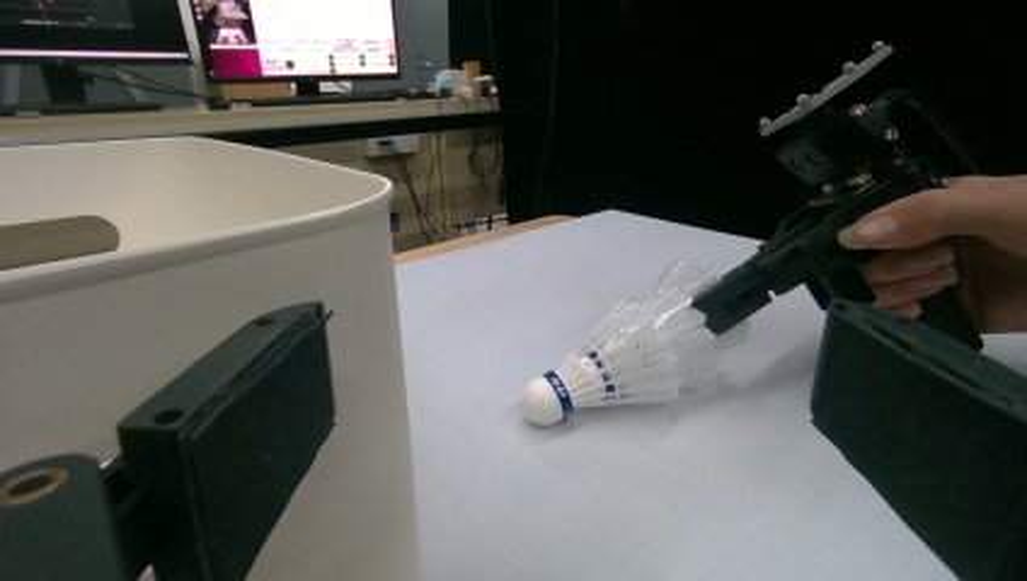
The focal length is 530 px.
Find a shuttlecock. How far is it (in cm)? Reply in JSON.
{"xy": [643, 359], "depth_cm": 27.8}
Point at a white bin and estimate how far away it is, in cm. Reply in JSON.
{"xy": [284, 231], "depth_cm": 10.2}
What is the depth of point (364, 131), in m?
1.237
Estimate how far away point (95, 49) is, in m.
1.344
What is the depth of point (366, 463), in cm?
13.8
